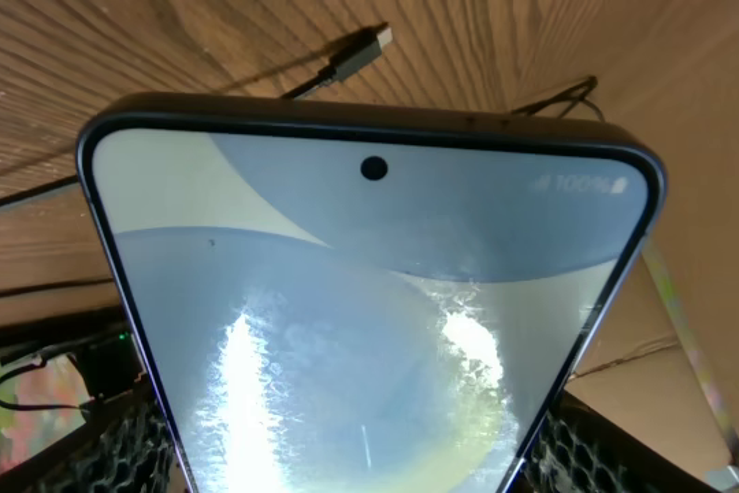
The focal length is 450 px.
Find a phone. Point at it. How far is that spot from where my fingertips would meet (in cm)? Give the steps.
Where the fingertips would meet: at (356, 405), depth ≈ 9.5 cm
Phone: at (374, 254), depth ≈ 6.5 cm
Forward = object depth - fingertip depth = 6.5 - 9.5 = -3.0 cm
Right of the fingertips ≈ 0.3 cm
Down from the fingertips ≈ -3.3 cm
Total distance = √(forward² + right² + down²) = √((-3.0)² + 0.3² + (-3.3)²) = 4.5 cm
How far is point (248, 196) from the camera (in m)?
0.06
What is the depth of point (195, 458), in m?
0.09
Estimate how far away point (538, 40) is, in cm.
24.8
